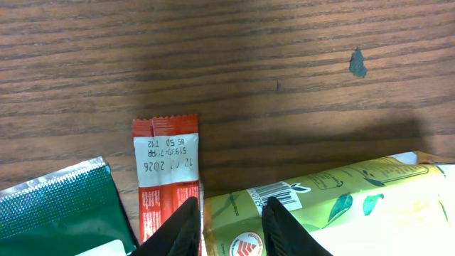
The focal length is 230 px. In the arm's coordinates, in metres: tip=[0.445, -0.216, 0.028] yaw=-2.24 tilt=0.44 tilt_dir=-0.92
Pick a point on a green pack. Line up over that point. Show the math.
Green pack: at (64, 220)
Going straight down, the gripper lands at: (226, 207)
Error right in the picture ≈ -0.081 m
Error up in the picture ≈ -0.015 m
Picture right, in the arm's axes = (cos(yaw), sin(yaw)) = (cos(-2.24), sin(-2.24)) = (-0.620, -0.784)
Picture up, in the arm's axes = (-sin(yaw), cos(yaw)) = (0.784, -0.620)
Move = error right × picture right + error up × picture up = -0.081 × (-0.620, -0.784) + (-0.015) × (0.784, -0.620) = (0.038, 0.073) m
New position = tip + move = (0.445, -0.216) + (0.038, 0.073) = (0.483, -0.143) m
Distance to move = √(0.038² + 0.073²) = 0.082 m
Lined up already (within 0.02 m)? 0.082 ≥ 0.02, so no
